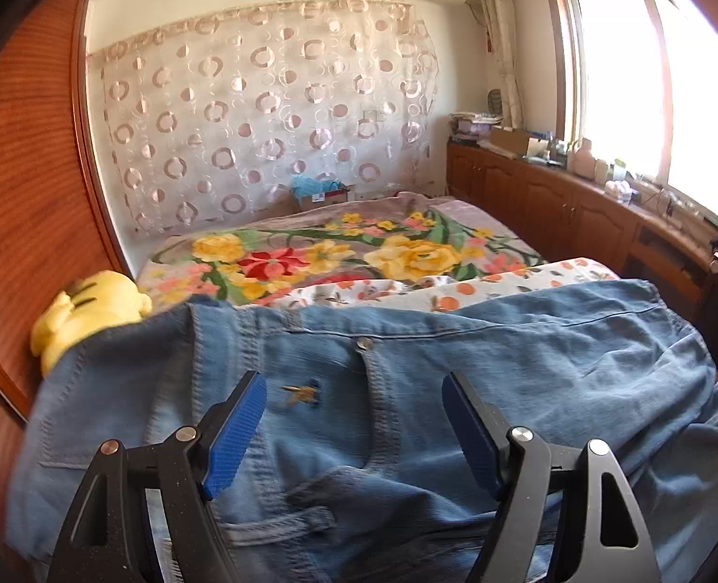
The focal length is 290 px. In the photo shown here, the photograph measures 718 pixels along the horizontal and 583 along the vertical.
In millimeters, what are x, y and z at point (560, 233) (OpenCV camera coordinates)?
(1009, -301, 1177)

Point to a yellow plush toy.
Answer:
(88,307)

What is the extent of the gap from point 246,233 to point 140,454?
1.07 metres

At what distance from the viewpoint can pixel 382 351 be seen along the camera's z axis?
0.606ft

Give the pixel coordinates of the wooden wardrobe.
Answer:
(27, 199)

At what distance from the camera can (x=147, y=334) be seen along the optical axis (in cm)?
17.1

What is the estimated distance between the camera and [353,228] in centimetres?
103.6

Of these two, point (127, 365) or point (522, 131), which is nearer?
point (127, 365)

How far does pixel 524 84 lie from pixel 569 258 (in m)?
1.23

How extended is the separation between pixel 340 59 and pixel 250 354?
1857 millimetres

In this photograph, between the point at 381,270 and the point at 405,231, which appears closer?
the point at 381,270

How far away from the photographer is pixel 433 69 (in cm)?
149.1

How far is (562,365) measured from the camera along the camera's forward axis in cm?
17.2

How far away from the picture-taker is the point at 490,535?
39 mm

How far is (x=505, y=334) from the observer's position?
198 mm

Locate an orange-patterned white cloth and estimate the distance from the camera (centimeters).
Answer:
[455, 289], 29.3 centimeters

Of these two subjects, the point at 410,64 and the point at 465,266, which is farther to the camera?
the point at 410,64

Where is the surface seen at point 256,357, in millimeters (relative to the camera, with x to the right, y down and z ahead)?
(-63, 41, 168)

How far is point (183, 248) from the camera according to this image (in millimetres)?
920

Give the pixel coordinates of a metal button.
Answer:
(364, 343)

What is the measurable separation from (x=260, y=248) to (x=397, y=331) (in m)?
0.85
